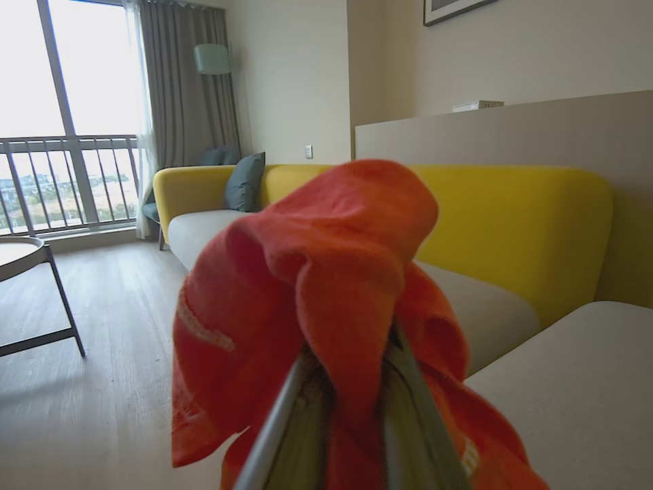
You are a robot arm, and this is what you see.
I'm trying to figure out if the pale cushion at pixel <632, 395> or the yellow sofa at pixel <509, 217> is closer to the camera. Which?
The pale cushion

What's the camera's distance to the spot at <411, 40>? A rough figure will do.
169 cm

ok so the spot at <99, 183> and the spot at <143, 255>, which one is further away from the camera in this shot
The spot at <99, 183>

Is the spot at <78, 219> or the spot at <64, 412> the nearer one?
The spot at <64, 412>

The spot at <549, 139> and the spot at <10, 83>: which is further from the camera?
The spot at <10, 83>

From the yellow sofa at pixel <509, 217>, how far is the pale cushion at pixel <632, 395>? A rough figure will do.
53 cm

